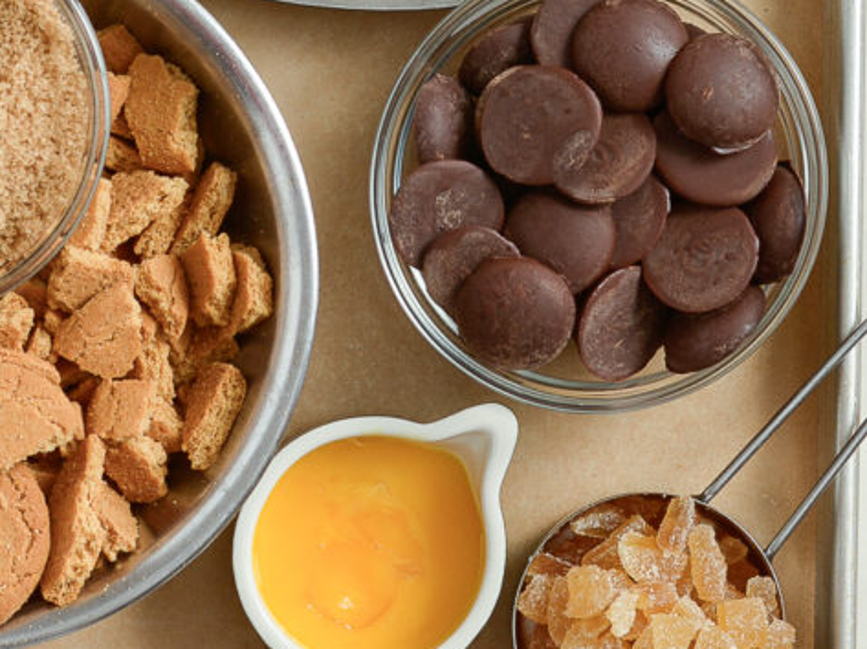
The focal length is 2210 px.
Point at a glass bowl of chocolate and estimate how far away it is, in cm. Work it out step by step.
Location: (598, 186)
Edge pixels: (398, 299), (796, 70)
Size in the image = sqrt((796 - 398)**2 + (299 - 70)**2) = 459 px
Physical size ~ 11.4 cm
Distance from the camera = focal length * physical size / size in the image = 2210 * 11.4 / 459 = 54.9 cm
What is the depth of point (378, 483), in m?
0.573
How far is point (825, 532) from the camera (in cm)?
58.6
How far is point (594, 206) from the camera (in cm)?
54.5
